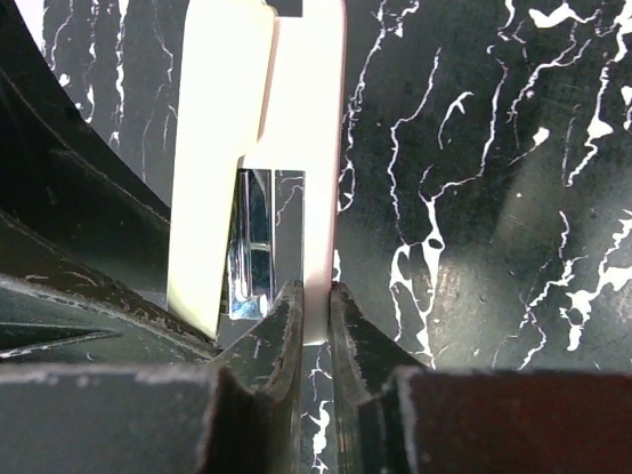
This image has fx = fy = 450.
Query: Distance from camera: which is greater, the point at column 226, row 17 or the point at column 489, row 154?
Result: the point at column 489, row 154
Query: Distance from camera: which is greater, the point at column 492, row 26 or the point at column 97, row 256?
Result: the point at column 492, row 26
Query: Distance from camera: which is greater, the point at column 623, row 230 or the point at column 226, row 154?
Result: the point at column 623, row 230
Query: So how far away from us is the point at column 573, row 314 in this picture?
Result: ~185 mm
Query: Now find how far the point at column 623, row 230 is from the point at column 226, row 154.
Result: ~156 mm
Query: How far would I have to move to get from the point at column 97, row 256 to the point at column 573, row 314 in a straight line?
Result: ~190 mm
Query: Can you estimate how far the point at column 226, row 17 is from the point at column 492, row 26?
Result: ~132 mm
